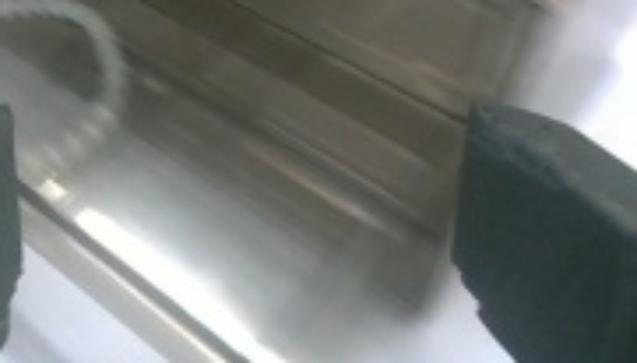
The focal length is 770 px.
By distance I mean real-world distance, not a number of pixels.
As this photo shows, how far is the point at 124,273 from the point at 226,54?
0.076m

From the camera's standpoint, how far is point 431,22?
0.147 meters

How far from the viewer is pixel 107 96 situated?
244 millimetres

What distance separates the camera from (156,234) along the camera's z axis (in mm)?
217

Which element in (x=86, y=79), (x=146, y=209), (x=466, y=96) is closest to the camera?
(x=466, y=96)

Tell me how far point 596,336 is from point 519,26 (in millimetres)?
67

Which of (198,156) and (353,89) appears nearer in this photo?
(353,89)

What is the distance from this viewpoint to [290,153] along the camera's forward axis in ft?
0.675

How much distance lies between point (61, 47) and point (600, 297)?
0.217 m

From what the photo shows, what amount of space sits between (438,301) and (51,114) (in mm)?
132

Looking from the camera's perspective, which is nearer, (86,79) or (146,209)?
(146,209)

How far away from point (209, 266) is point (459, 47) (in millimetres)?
99

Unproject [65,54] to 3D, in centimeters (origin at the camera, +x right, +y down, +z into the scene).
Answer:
(-8.8, -4.4, 25.4)

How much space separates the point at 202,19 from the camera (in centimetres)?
18.9

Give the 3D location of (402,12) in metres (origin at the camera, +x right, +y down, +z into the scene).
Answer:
(0.015, -0.032, 0.150)

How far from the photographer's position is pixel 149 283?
0.451 ft

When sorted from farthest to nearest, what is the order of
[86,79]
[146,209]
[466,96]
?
[86,79], [146,209], [466,96]

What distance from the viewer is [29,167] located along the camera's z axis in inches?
8.93

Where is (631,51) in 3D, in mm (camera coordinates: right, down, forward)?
(108, -46, 291)

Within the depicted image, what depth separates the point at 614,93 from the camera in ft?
0.905

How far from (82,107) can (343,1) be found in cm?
11.8

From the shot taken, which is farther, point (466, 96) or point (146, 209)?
point (146, 209)

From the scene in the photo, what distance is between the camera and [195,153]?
0.757 feet
